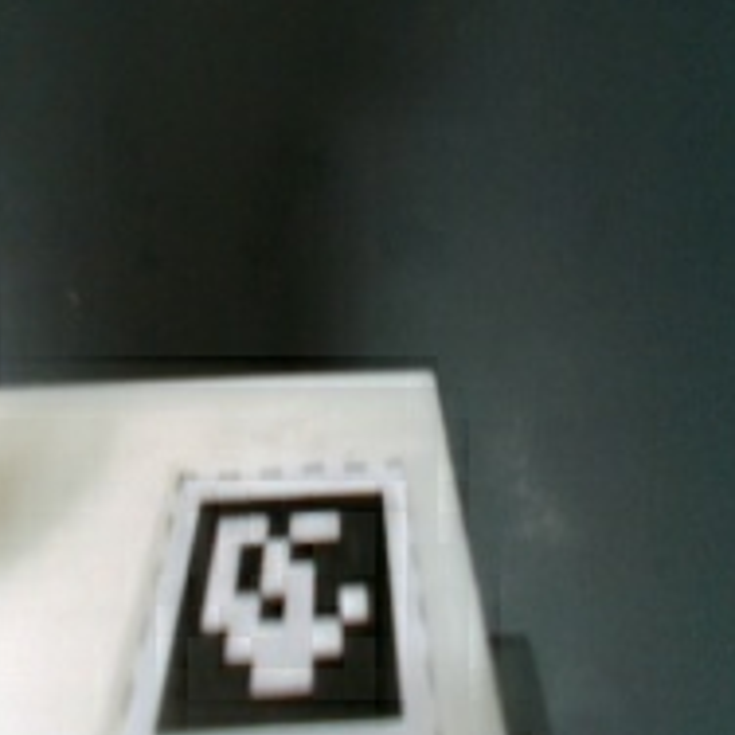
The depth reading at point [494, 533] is 14.7 cm.
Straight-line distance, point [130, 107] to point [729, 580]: 14.9 cm.
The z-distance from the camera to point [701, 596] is 15.2 cm.
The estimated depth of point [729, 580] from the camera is 15.2 cm.
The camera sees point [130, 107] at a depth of 12.1 cm.
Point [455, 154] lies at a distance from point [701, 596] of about 8.8 cm.
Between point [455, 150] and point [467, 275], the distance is 1.5 cm.
